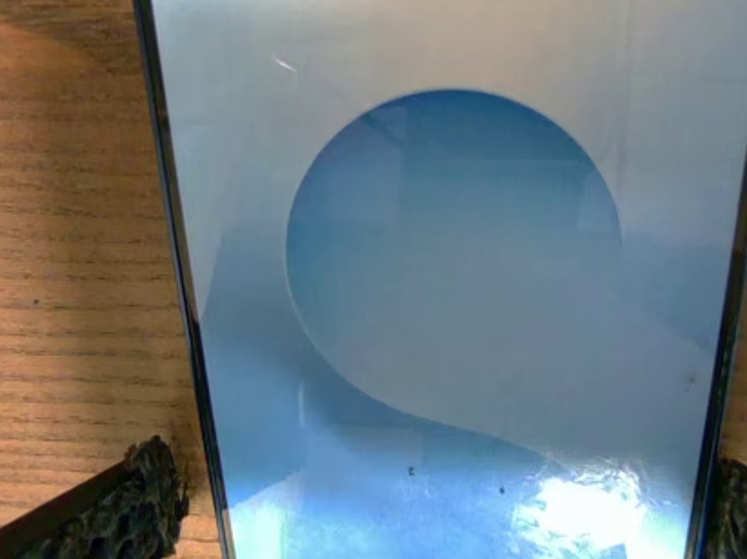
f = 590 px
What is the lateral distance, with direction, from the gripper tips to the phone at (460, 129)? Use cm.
0.4 centimeters right.
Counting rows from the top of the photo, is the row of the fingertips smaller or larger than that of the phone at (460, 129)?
Larger.
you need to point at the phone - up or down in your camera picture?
Up.
